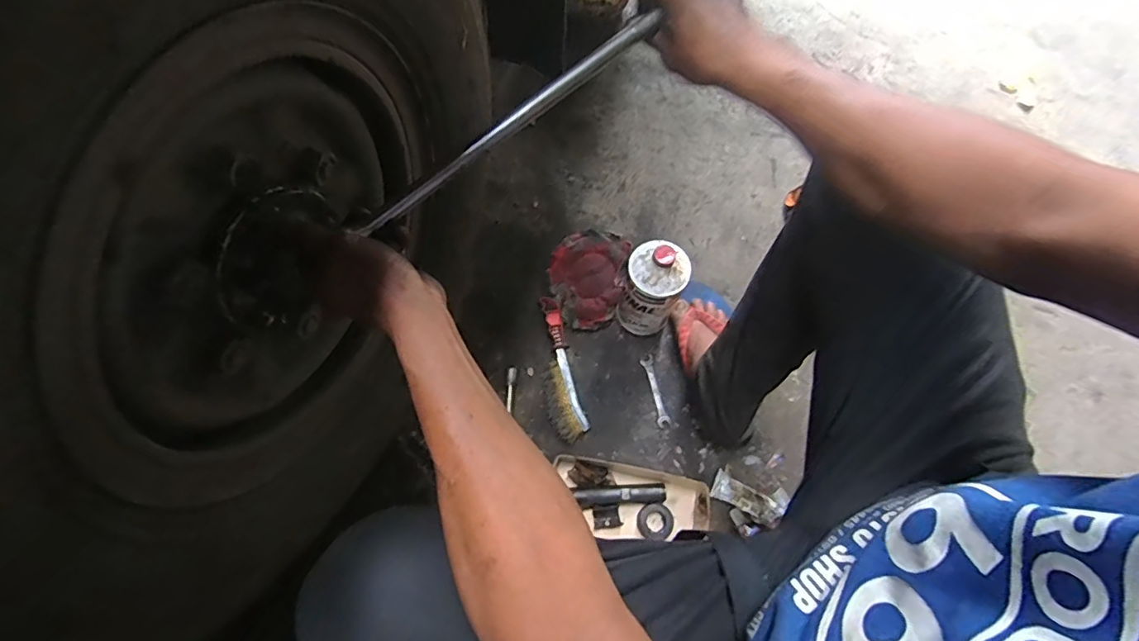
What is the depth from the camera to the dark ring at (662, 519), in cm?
76.8
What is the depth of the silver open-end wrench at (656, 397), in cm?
85.2
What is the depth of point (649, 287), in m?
0.760
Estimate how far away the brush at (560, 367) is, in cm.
85.3
